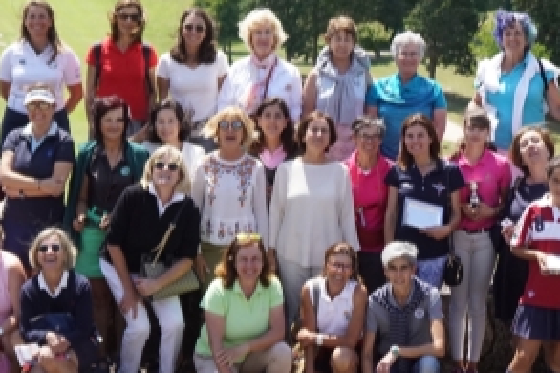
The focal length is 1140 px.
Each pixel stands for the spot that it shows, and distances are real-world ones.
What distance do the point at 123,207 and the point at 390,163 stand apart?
1.83 m

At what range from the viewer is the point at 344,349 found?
734cm

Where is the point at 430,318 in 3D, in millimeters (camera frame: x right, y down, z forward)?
(967, 842, 7331)

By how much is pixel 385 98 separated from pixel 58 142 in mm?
2385

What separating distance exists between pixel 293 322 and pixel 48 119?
219 centimetres

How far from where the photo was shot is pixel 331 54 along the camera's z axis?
8.34 metres

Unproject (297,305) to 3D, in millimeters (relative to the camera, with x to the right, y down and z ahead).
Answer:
(117, 808, 7818)

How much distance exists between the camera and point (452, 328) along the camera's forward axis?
782 cm

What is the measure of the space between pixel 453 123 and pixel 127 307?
33830mm

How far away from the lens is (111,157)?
7741 mm

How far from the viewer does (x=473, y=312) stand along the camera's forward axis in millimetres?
7857

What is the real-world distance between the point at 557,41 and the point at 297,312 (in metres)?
40.6

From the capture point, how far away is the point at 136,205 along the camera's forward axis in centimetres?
753

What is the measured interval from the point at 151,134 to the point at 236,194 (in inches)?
31.4

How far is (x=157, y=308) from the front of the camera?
303 inches

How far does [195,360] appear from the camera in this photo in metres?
7.61

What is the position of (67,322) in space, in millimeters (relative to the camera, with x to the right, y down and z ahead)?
(-1393, 889, 7503)

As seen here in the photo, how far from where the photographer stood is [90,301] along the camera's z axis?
760 cm
